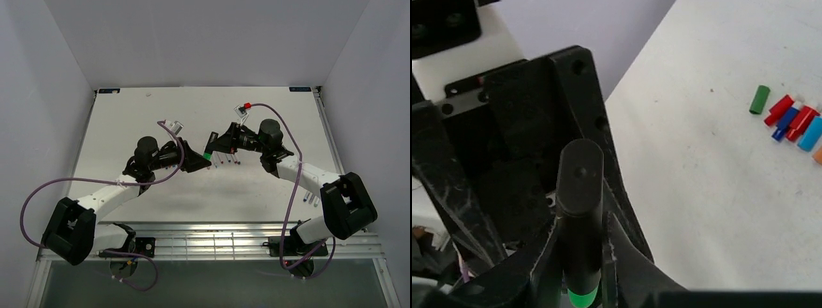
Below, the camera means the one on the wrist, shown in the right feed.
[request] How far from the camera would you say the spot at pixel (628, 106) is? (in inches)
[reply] 26 inches.
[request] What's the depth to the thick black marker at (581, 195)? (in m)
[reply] 0.09 metres.
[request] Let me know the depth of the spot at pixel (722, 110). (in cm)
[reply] 46 centimetres.
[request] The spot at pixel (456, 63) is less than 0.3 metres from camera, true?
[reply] Yes.
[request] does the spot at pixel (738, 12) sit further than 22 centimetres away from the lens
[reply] Yes.
